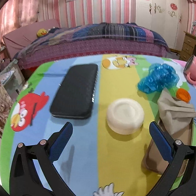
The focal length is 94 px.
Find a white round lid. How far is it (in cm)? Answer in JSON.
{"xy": [125, 116], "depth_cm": 13.1}
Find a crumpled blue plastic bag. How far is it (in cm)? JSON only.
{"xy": [158, 80], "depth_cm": 16.4}
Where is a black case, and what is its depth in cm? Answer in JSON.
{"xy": [76, 91], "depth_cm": 17.1}
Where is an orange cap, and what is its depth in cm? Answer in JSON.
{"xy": [183, 95], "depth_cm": 17.1}
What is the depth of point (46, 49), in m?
0.800
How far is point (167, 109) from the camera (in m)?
0.123
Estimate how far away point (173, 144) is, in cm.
6.2
